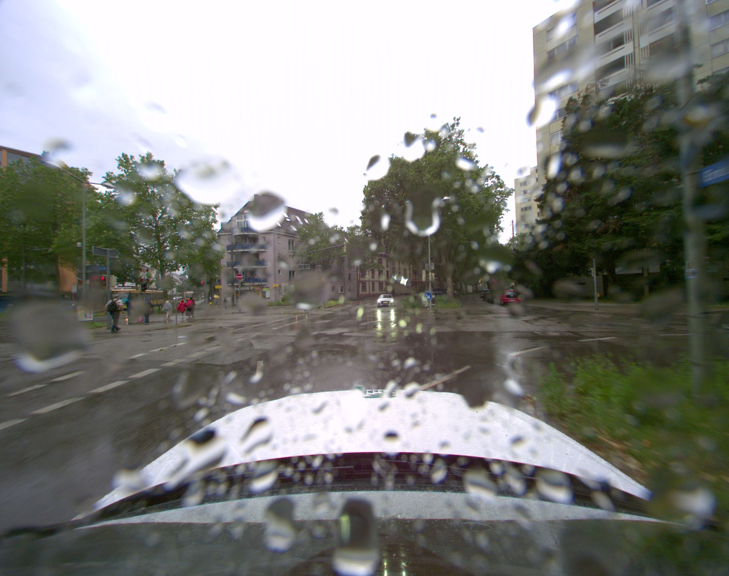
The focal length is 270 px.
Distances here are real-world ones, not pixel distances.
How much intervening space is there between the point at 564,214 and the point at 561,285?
1688cm

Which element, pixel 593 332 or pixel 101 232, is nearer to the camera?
pixel 593 332

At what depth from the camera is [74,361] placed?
6.55 metres

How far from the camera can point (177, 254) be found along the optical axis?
25.7m

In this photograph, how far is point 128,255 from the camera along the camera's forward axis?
81.5 feet

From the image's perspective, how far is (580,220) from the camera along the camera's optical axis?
74.8 feet

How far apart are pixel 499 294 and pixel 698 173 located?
27.8 metres

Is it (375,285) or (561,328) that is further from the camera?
(375,285)

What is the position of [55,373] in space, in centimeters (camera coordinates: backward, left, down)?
(-555, 638, 176)

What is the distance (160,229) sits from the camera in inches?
1050

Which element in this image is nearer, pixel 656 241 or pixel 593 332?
pixel 593 332

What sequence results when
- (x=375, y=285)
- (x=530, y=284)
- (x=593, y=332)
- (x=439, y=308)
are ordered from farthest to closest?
(x=375, y=285), (x=530, y=284), (x=439, y=308), (x=593, y=332)

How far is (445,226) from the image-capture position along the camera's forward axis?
87.5 feet

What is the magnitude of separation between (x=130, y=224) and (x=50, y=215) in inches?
419

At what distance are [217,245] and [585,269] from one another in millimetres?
37310

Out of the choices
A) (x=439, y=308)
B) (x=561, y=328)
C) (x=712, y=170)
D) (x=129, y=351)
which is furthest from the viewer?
(x=439, y=308)

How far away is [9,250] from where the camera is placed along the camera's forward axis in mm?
30585

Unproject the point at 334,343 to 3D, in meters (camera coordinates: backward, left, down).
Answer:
(-7.75, 1.00, 1.61)

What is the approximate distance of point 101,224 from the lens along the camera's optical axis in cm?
2273

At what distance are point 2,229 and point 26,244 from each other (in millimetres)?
2847

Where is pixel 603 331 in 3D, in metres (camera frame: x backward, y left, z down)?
(-8.74, -7.51, 1.42)

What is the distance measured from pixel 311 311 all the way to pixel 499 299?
19301 millimetres

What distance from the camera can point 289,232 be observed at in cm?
4833
